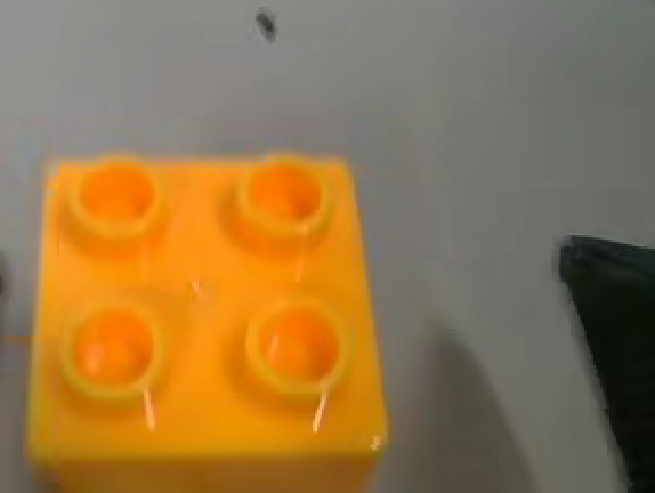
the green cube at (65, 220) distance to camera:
green cube not visible
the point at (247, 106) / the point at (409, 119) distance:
2.6 centimetres
